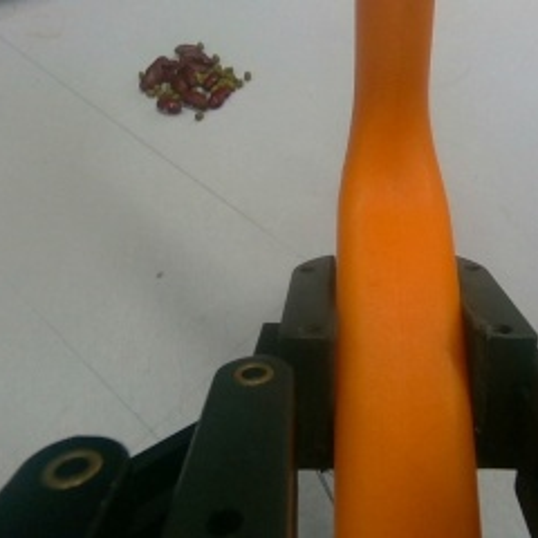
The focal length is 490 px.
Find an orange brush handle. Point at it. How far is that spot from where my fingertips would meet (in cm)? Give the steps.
Where the fingertips would meet: at (380, 306), depth ≈ 11.2 cm
Orange brush handle: at (395, 225), depth ≈ 9.5 cm
Forward = object depth - fingertip depth = 9.5 - 11.2 = -1.7 cm
Right of the fingertips ≈ 0.2 cm
Down from the fingertips ≈ -1.7 cm
Straight-line distance = sqrt(forward^2 + right^2 + down^2) = sqrt((-1.7)^2 + 0.2^2 + (-1.7)^2) = 2.4 cm
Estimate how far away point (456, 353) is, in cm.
8.2
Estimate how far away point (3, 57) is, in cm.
28.7
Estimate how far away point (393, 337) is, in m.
0.083
